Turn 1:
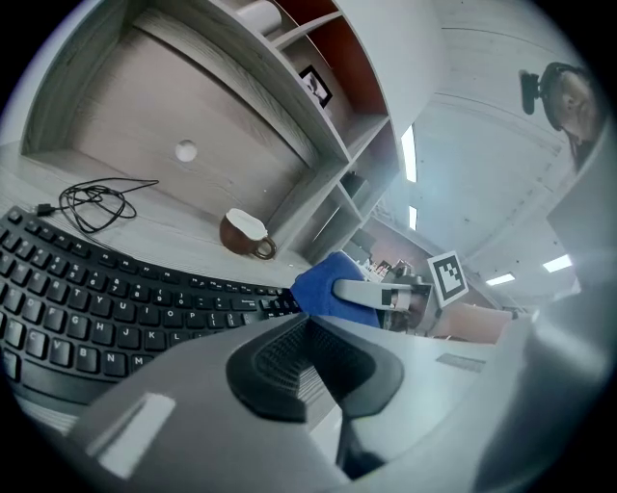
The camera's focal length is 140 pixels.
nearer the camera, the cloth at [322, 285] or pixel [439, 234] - The cloth at [322, 285]
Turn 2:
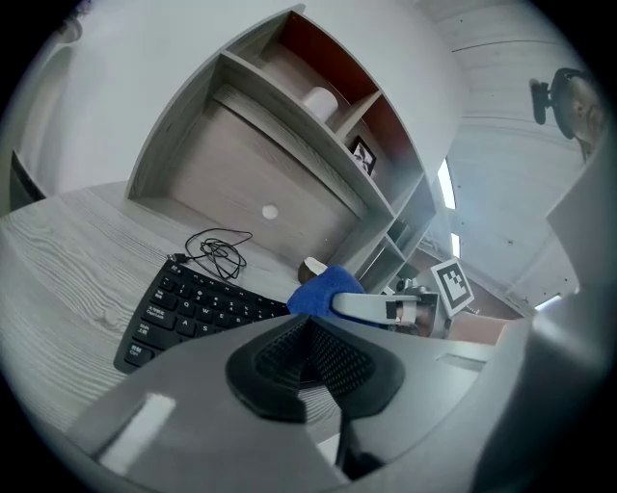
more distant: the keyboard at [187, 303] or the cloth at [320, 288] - The cloth
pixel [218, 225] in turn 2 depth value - 37 cm
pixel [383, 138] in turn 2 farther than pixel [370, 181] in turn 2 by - 6 cm
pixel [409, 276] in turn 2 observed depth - 225 cm
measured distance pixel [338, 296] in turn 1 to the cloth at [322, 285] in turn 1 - 3 cm
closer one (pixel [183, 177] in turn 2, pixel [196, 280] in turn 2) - Pixel [196, 280] in turn 2
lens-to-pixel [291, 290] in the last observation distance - 33 cm
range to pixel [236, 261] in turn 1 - 26 cm
